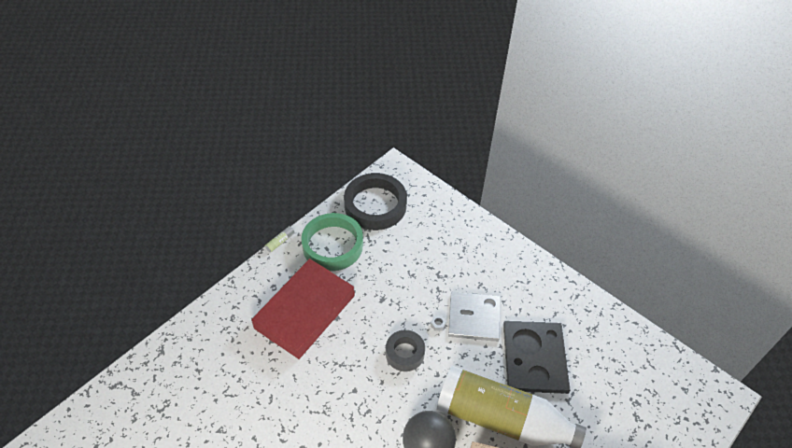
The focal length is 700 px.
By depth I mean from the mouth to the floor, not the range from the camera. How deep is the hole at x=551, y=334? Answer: 4 mm
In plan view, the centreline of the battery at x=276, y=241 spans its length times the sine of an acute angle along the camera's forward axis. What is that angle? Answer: 49°
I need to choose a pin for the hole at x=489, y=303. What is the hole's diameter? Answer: 18 mm
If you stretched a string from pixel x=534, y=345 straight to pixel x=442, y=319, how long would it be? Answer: 134 mm
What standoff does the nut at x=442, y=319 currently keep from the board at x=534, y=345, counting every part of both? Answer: 82 mm
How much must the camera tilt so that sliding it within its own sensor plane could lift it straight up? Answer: 52°
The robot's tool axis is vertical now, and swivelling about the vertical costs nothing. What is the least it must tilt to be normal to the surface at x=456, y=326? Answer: 0°
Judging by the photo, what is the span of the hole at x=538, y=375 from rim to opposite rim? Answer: 29 mm
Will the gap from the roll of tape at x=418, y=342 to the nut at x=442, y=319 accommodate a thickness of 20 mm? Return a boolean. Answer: true
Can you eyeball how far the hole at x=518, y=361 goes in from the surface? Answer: 7 mm
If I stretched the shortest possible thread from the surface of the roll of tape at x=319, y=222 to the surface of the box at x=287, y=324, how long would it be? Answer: 7 mm
